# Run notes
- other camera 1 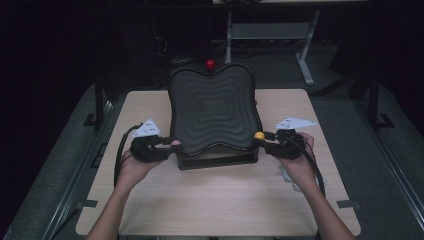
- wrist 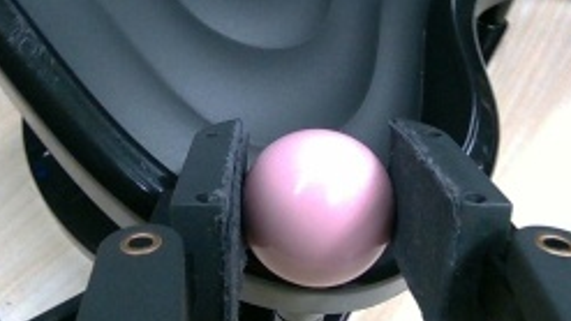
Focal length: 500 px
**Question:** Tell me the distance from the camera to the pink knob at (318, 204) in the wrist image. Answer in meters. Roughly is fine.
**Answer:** 0.09

